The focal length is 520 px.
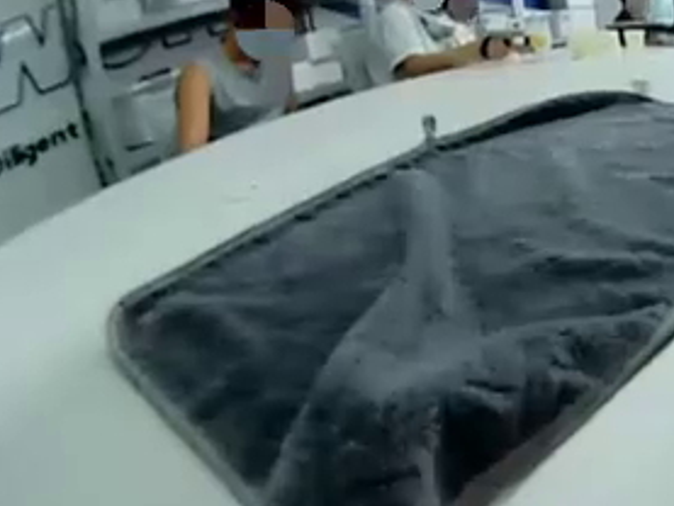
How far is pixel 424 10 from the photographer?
215.6 cm

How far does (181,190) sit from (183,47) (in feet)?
8.333

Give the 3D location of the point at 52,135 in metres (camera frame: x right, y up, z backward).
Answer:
(-1.752, 0.716, -2.688)

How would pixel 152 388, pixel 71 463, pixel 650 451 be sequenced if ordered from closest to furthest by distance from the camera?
pixel 650 451, pixel 71 463, pixel 152 388

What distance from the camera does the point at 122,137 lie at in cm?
236.9

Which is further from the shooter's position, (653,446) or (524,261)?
(524,261)

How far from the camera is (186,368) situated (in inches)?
10.21

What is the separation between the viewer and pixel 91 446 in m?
0.226

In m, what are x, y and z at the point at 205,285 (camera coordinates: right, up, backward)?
(-0.090, -0.020, -0.340)

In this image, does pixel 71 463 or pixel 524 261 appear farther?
pixel 524 261

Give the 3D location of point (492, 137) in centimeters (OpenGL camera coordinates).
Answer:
(16.5, 12.9, -53.4)

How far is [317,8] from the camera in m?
3.619

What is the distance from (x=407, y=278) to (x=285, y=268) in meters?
0.090

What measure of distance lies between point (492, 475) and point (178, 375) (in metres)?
0.169

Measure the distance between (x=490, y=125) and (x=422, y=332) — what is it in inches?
15.43

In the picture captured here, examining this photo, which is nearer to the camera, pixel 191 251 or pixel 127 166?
pixel 191 251

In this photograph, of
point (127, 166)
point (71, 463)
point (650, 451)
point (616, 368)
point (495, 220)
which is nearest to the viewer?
point (650, 451)

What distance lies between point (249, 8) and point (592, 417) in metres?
1.782

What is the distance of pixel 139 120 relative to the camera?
7.315 feet

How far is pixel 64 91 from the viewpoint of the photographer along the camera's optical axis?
2.674 metres

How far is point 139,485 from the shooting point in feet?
0.635

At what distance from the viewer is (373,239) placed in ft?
1.135

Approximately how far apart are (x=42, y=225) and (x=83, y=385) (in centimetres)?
81.0
